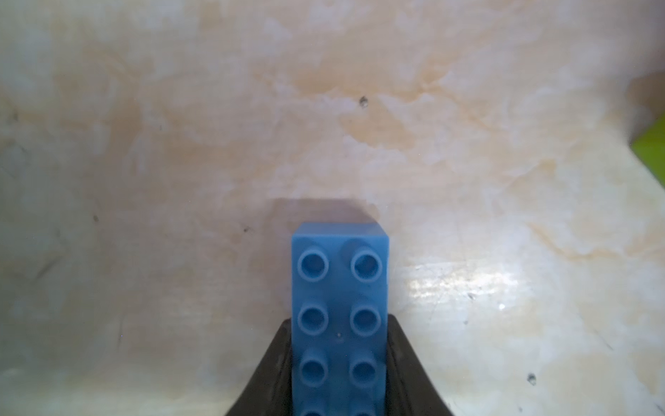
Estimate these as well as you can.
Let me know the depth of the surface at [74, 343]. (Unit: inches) Depth: 3.9 in.
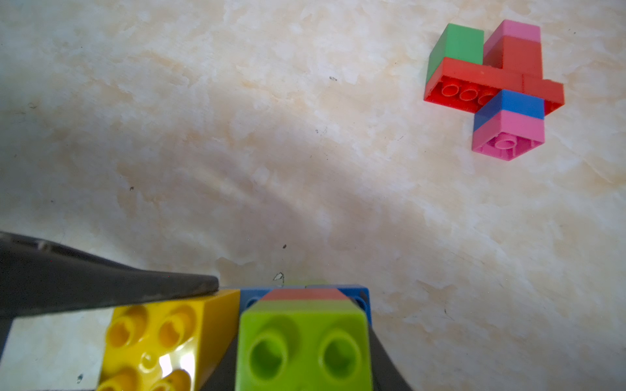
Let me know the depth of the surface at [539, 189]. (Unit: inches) Depth: 7.2 in.
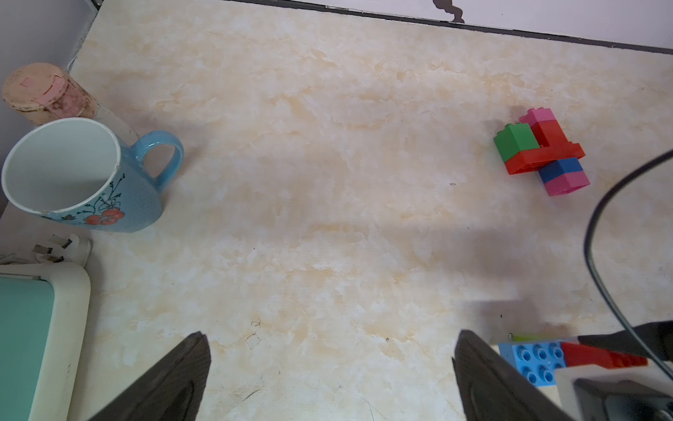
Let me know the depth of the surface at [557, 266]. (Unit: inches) Depth: 13.4 in.
